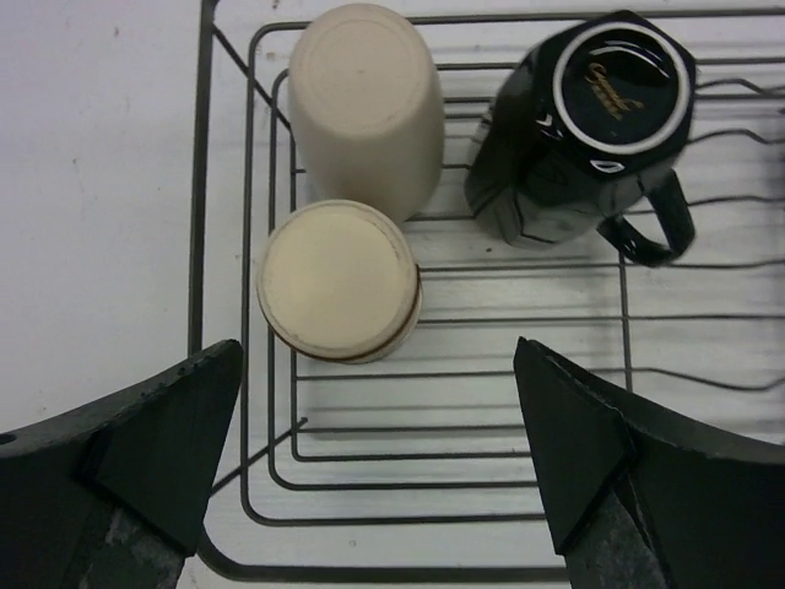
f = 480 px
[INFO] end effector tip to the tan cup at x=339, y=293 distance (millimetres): 49
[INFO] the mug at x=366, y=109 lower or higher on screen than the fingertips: higher
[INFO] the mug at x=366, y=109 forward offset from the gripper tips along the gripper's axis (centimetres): 9
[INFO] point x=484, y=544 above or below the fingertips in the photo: below
